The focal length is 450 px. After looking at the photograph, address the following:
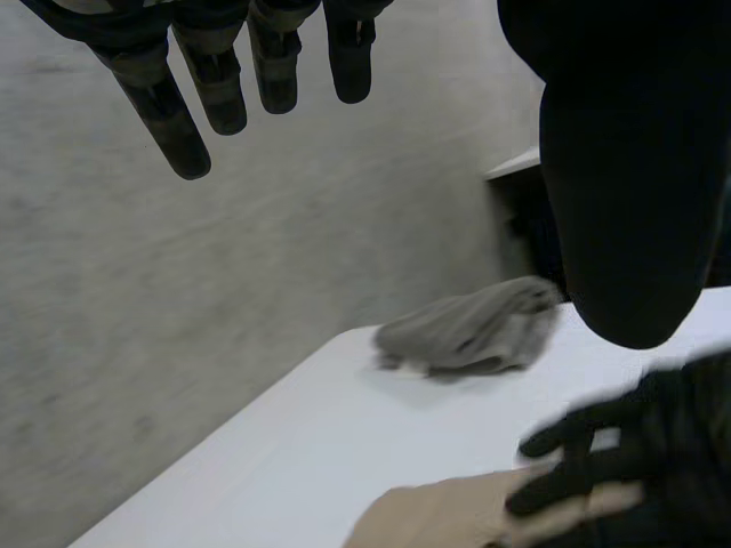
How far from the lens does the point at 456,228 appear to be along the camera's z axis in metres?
1.396

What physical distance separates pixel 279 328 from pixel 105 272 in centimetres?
30.7

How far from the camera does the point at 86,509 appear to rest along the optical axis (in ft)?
1.823

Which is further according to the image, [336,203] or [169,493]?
[336,203]

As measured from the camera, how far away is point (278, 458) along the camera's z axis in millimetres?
549

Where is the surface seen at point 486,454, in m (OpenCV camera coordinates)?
(0.112, 0.167, 0.420)

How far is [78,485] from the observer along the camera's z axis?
553 millimetres

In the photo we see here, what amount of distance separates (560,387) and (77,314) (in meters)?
0.595

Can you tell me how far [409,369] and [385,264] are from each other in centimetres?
48.3

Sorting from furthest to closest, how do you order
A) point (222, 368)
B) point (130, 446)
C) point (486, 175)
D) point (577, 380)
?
1. point (486, 175)
2. point (222, 368)
3. point (130, 446)
4. point (577, 380)

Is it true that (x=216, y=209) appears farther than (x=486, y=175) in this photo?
No

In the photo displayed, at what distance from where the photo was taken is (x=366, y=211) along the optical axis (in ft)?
3.497

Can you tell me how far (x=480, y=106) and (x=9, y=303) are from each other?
1573mm

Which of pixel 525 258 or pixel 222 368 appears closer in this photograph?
pixel 222 368

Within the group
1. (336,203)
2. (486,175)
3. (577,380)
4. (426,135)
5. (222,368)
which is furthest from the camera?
(486,175)

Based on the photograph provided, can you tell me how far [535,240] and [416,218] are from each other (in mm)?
833

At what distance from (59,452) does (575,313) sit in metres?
0.689

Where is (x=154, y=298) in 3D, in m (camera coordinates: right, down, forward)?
(-0.312, 0.030, 0.657)

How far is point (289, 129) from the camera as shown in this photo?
35.92 inches

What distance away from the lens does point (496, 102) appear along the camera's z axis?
1797mm

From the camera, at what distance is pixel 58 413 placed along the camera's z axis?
548 millimetres

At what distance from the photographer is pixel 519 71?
81.95 inches

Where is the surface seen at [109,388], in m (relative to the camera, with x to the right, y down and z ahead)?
(-0.344, 0.148, 0.595)
